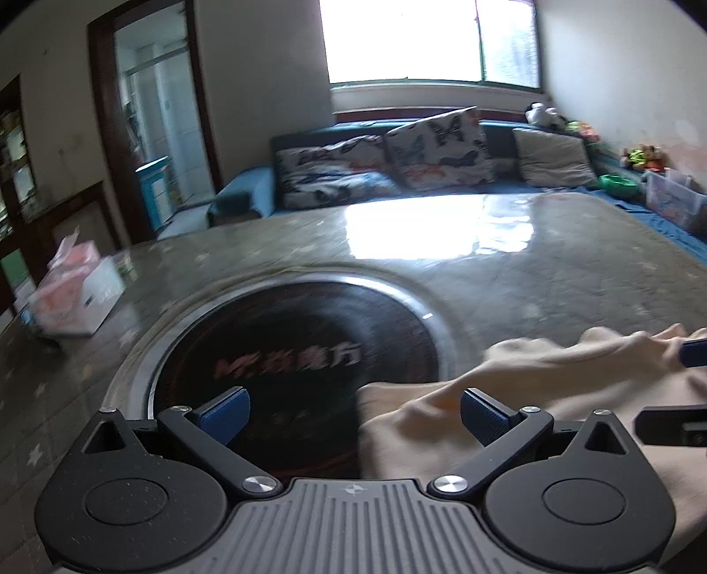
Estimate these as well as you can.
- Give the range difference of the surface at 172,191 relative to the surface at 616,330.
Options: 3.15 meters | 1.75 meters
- 3.15 meters
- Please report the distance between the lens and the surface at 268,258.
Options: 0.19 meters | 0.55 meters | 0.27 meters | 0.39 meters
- 0.39 meters
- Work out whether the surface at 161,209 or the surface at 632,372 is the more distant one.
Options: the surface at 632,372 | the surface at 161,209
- the surface at 161,209
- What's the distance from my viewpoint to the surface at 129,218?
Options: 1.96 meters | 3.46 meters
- 1.96 meters
